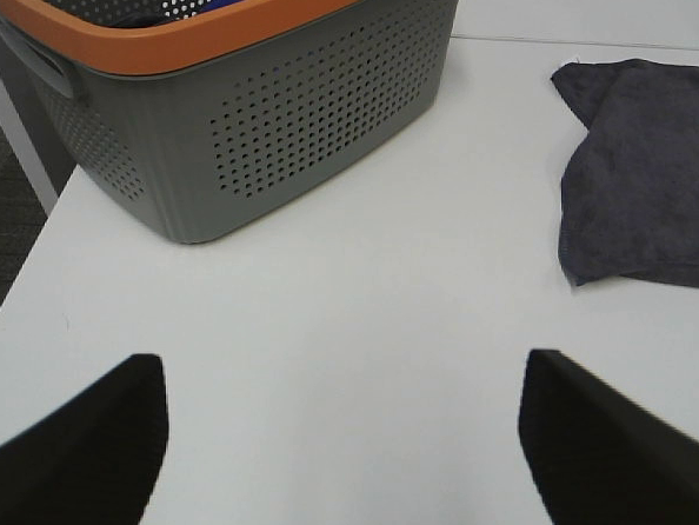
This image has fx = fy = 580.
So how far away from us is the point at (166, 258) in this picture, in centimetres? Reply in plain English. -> Roughly 46.4 cm.
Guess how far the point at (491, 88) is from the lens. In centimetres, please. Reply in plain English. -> About 63.0 cm from the camera.
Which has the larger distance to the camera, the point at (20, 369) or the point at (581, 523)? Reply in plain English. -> My answer is the point at (20, 369).
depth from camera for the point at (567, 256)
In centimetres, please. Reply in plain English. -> 47.2 cm.
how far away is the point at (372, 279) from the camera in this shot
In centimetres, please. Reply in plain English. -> That's 45.7 cm.
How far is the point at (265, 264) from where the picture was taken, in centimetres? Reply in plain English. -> Looks like 46.4 cm.
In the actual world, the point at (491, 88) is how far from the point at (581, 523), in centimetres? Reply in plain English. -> Around 59.1 cm.
